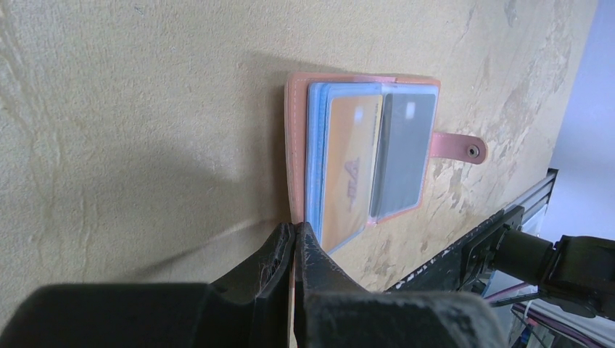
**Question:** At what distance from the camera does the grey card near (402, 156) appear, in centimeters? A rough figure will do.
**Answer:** about 22cm

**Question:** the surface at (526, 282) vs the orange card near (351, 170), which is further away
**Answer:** the surface at (526, 282)

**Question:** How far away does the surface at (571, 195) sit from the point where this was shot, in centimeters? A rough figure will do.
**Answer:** about 61cm

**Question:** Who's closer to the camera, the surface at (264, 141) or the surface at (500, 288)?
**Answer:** the surface at (264, 141)

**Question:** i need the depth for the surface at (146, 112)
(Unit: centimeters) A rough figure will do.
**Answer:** about 11cm

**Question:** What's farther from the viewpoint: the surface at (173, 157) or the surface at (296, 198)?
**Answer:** the surface at (296, 198)

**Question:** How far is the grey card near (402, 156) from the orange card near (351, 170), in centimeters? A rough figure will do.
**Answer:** about 6cm

